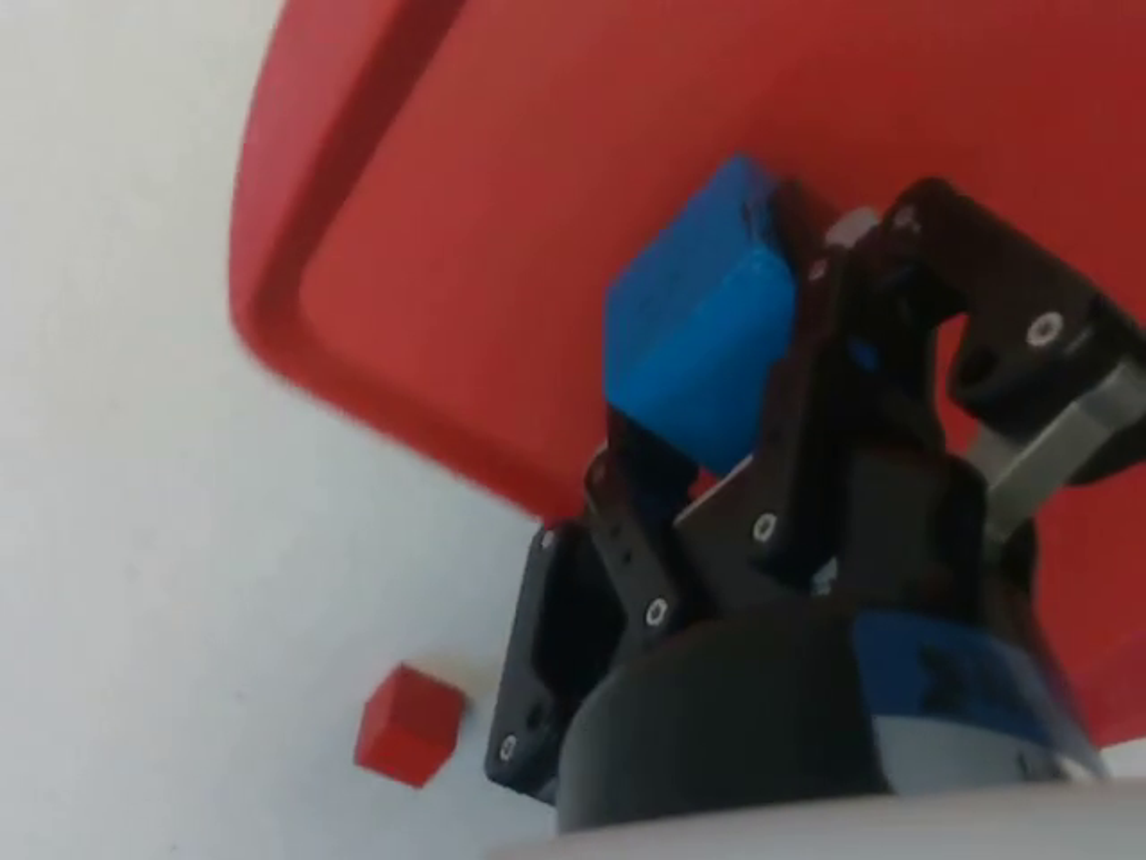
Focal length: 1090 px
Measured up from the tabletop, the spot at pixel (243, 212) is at 2 centimeters.
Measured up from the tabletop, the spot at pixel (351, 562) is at 0 centimeters.
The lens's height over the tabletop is 28 centimeters.
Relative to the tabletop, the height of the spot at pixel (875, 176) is 0 centimeters.
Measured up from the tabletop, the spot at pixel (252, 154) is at 2 centimeters.
